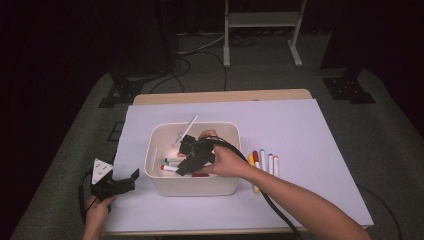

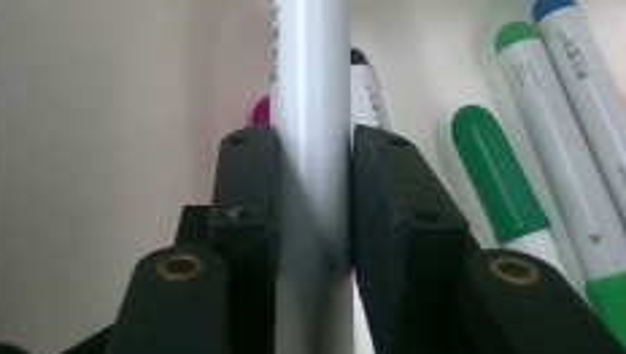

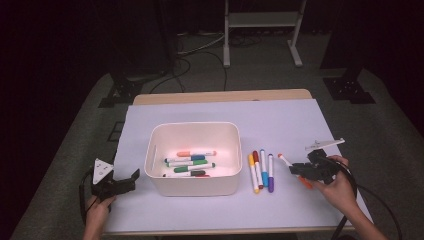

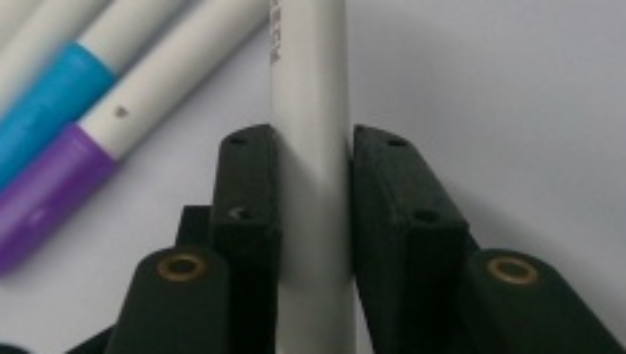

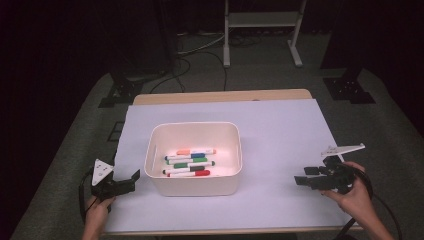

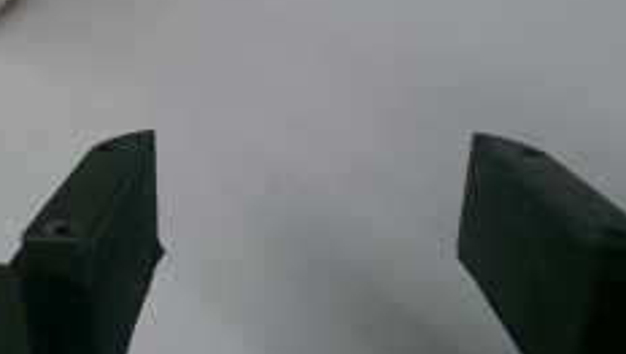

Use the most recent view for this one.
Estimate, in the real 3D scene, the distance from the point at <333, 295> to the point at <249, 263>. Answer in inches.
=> 1.0 inches
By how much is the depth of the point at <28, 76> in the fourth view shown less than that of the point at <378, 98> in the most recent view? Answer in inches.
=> 1.1 inches
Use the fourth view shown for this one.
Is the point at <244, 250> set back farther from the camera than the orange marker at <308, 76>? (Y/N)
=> N
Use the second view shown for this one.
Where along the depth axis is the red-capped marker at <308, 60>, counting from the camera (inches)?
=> 3.9 inches
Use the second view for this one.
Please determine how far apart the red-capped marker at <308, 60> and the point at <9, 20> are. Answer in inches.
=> 1.9 inches
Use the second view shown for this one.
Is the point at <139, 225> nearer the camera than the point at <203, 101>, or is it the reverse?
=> the point at <139, 225>
